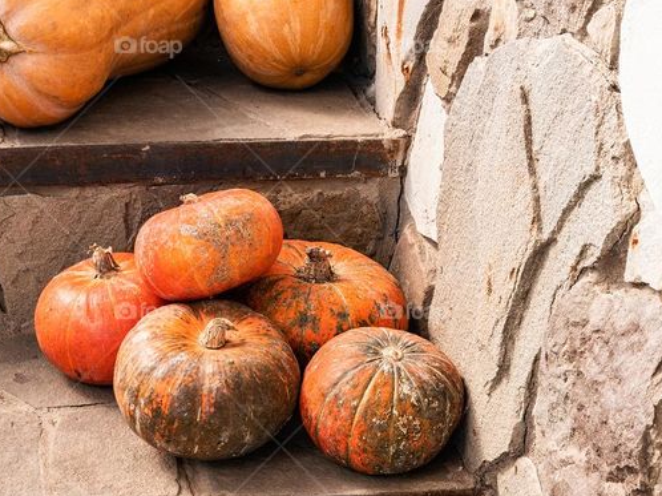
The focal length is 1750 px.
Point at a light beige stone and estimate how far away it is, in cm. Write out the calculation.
Pixel: (521, 218)
Opposite edges: (473, 463), (558, 37)
Span in pixels = √((558 − 473)² + (463 − 37)²) = 434 px
Actual span ≈ 35.3 cm
Distance from the camera = focal length × actual span / span in pixels = 1750 × 35.3 / 434 = 142.3 cm
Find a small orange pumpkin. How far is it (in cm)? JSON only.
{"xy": [72, 0], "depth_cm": 168.8}
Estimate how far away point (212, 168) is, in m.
1.732
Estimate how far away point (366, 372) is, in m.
1.557
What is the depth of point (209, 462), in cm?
162.7
